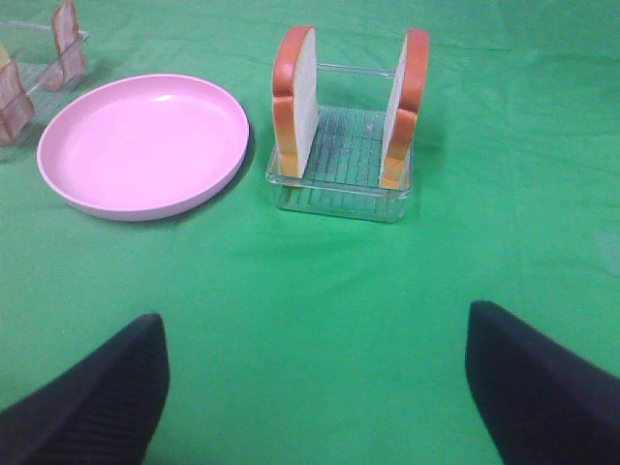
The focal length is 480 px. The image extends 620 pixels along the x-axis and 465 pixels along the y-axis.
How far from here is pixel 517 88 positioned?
0.601m

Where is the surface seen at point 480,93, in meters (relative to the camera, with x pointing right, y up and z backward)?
(0.209, 0.148, -0.595)

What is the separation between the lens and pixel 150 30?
2.235 ft

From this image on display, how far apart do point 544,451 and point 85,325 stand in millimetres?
380

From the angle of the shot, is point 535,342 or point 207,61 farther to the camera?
point 207,61

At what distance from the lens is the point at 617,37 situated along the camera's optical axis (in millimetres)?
685

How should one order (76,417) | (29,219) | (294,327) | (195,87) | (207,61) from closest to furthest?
(76,417), (294,327), (29,219), (195,87), (207,61)

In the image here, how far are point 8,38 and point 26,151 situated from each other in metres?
0.211

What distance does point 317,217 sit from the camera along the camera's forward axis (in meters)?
0.464

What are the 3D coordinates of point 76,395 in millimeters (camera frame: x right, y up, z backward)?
(-39, -30, -81)

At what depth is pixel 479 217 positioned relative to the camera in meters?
0.465

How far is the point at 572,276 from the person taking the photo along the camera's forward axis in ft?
1.385

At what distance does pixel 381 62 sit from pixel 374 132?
142 mm

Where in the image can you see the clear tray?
(339,202)

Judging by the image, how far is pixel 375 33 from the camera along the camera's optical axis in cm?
68.5

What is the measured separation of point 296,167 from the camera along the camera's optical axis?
46.4 cm

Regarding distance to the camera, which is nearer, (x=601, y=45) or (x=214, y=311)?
(x=214, y=311)

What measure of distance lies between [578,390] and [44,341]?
40.1cm
